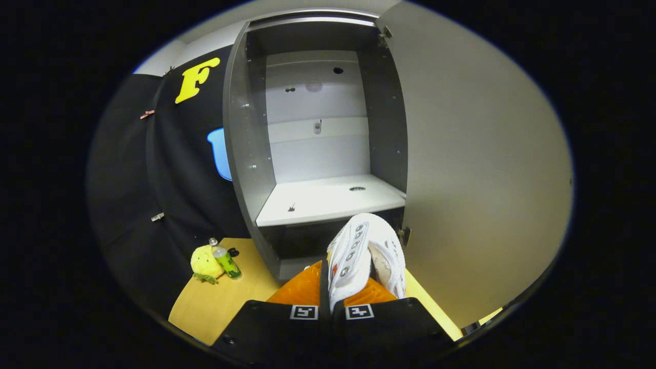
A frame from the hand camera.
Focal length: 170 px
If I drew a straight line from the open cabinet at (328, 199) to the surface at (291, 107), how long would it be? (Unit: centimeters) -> Best guess: 37.6 cm.
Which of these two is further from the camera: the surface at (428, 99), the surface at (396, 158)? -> The surface at (396, 158) is further away.
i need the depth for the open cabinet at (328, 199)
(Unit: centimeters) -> The depth is 37.7 cm.
